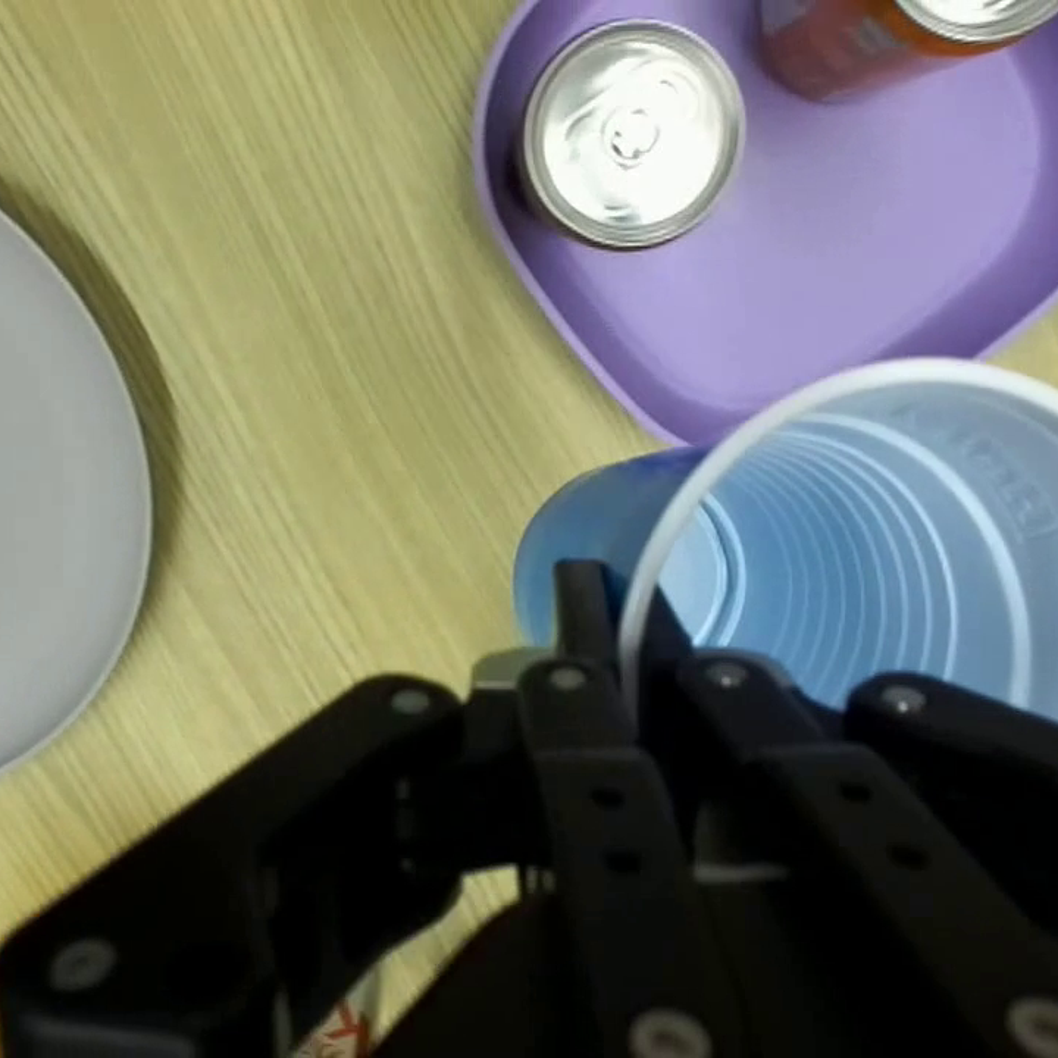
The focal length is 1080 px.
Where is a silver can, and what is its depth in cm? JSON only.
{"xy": [637, 105], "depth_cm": 27.0}
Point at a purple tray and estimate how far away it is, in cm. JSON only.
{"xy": [911, 218], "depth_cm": 37.3}
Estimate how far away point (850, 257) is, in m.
0.378
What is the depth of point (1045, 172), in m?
0.365
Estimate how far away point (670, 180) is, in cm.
27.2
